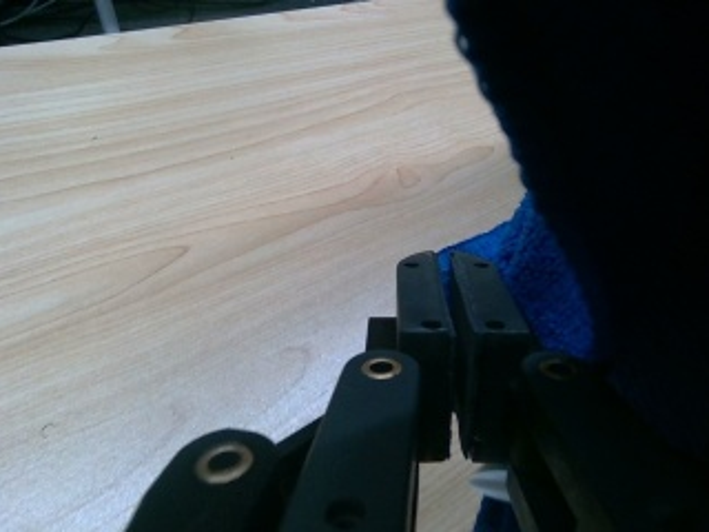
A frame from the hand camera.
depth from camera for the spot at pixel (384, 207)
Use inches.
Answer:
It's roughly 9 inches from the lens.
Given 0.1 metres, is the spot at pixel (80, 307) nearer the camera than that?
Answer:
No.
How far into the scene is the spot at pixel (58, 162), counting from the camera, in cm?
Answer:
It's roughly 22 centimetres from the lens.
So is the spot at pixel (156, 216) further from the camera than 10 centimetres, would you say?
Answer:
Yes.
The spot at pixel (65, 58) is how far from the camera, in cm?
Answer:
27 centimetres, roughly.
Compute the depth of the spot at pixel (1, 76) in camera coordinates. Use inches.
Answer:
I'd estimate 10 inches.
